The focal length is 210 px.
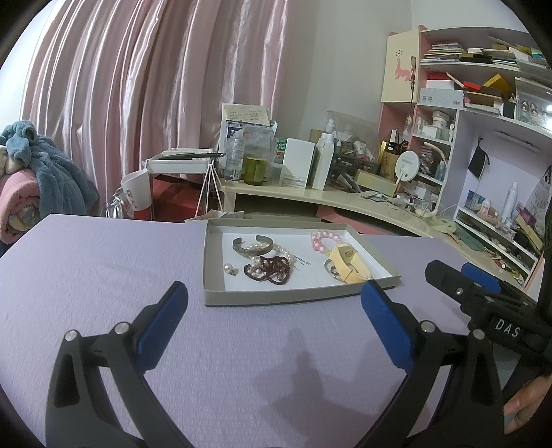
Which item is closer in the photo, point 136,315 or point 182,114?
point 136,315

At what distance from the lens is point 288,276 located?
11.94 inches

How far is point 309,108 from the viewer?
39.75 inches

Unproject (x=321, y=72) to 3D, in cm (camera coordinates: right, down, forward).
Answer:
(25.4, -83.9, 92.6)

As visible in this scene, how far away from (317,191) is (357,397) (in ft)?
2.487

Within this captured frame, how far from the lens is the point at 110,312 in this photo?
175 mm

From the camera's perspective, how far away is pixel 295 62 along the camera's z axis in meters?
0.869

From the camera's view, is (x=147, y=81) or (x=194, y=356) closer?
(x=194, y=356)

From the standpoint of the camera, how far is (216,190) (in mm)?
619

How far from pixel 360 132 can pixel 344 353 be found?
3.871 ft

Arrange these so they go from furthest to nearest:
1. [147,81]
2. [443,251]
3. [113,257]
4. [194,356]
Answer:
[147,81] → [443,251] → [113,257] → [194,356]

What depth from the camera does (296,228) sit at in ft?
1.404

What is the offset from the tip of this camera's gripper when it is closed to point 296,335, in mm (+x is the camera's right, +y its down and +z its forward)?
(24, 86, 79)

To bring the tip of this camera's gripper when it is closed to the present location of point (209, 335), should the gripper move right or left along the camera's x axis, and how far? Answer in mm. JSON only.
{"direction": "left", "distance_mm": 67}

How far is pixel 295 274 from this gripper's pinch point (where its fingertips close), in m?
0.185

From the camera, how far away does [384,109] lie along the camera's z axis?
3.520 ft

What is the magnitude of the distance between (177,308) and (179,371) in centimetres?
11.7

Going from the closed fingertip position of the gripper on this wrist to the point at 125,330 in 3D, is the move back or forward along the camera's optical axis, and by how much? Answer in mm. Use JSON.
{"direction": "back", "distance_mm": 74}

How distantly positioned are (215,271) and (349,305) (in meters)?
0.192

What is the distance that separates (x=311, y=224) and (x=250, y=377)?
0.326 m

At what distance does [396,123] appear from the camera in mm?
1124

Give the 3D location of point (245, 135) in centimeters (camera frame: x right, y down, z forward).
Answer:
(-10.7, -32.4, 70.9)

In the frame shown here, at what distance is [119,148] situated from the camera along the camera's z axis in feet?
2.529

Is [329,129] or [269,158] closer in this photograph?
[269,158]

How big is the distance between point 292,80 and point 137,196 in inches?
36.09

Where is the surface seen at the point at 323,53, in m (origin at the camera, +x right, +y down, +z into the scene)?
(0.272, -0.959, 0.875)

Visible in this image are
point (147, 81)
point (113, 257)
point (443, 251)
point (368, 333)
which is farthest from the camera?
point (147, 81)
